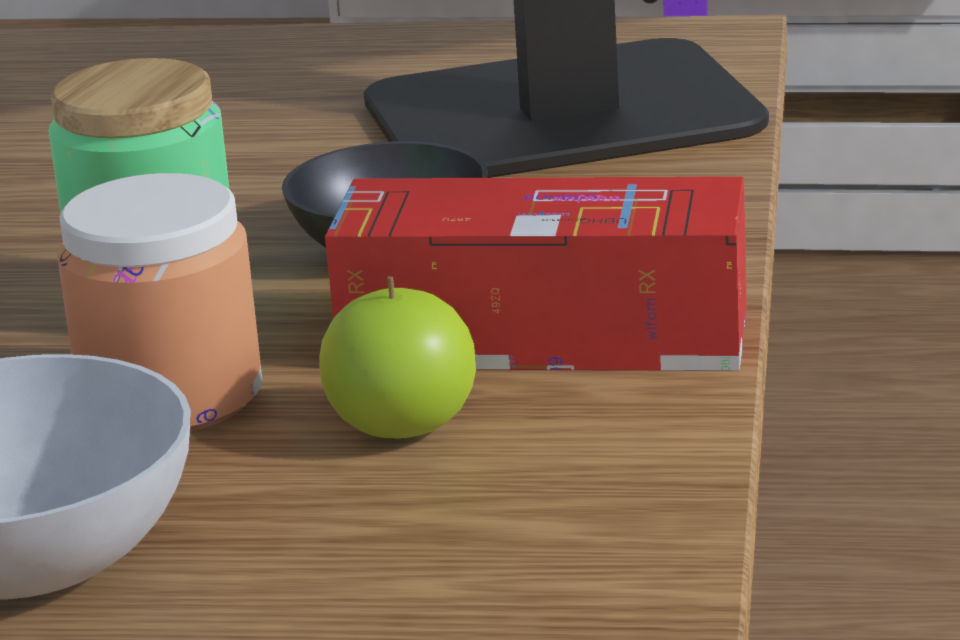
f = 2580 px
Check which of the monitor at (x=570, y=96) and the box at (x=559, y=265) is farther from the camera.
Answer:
The monitor
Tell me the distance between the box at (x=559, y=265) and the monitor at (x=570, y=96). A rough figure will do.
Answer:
About 0.3 metres
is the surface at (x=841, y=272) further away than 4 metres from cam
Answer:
No
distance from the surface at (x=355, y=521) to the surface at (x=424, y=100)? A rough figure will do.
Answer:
About 0.5 metres
